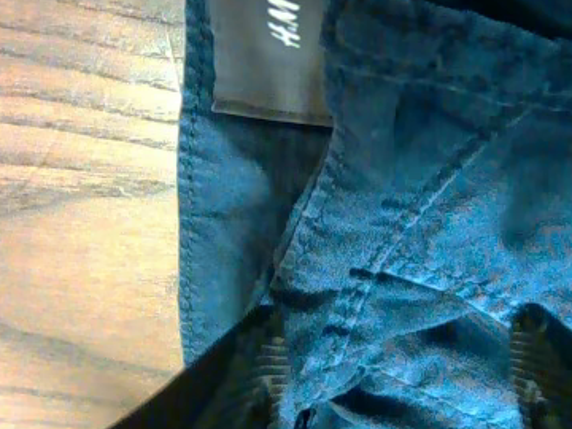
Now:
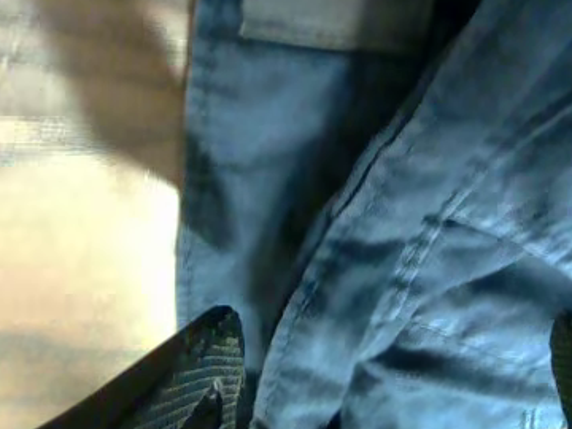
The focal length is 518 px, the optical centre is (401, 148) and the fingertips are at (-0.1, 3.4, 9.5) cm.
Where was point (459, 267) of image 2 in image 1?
[400, 319]
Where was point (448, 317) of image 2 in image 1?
[404, 366]
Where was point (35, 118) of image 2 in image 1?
[76, 170]
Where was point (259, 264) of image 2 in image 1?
[241, 299]
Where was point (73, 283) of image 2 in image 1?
[103, 301]
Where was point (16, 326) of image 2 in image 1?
[63, 333]
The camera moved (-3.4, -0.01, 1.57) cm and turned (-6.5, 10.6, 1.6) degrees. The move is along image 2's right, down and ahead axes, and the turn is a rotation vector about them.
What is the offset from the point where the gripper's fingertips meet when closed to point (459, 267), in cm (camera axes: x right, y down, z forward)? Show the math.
In image 1: (400, 319)
Lens distortion: small
Without the rotation = (400, 319) rotated by (6.5, -10.6, -1.6) degrees = (308, 259)
Shift in x = 308 − 459 = -151 px
Pixels from centre = 308 − 401 = -93 px
Depth = (focal length × move right − pixels from centre × move ahead) ÷ shift = (518 × (-3.4) − (-93) × 1.57) ÷ (-151) = (-1761.2 − (-146.01)) ÷ (-151) = -1615.19 ÷ (-151) = 10.7 cm
Right of the camera = (x − centre x) × depth ÷ focal length = (459 − 401) × 10.7 ÷ 518 = 1.2 cm
Down from the camera = (y − centre y) × depth ÷ focal length = (267 − 148) × 10.7 ÷ 518 = 2.5 cm
From the fingertips = (right, down, depth) − fingertips = (1.2, 2.5, 10.7) − (-0.1, 3.4, 9.5) = (1.3, -0.9, 1.2) cm
Is that point where the fingertips would close? maybe
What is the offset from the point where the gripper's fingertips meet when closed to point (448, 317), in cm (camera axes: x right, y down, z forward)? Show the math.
In image 1: (404, 366)
Lens distortion: small
Without the rotation = (404, 366) rotated by (6.5, -10.6, -1.6) degrees = (314, 303)
Shift in x = 314 − 448 = -134 px
Pixels from centre = 314 − 401 = -87 px
Depth = (focal length × move right − pixels from centre × move ahead) ÷ shift = (518 × (-3.4) − (-87) × 1.57) ÷ (-134) = (-1761.2 − (-136.59)) ÷ (-134) = -1624.61 ÷ (-134) = 12.1 cm
Right of the camera = (x − centre x) × depth ÷ focal length = (448 − 401) × 12.1 ÷ 518 = 1.1 cm
Down from the camera = (y − centre y) × depth ÷ focal length = (317 − 148) × 12.1 ÷ 518 = 3.9 cm
From the fingertips = (right, down, depth) − fingertips = (1.1, 3.9, 12.1) − (-0.1, 3.4, 9.5) = (1.2, 0.5, 2.6) cm
Is that point where the fingertips would close? no
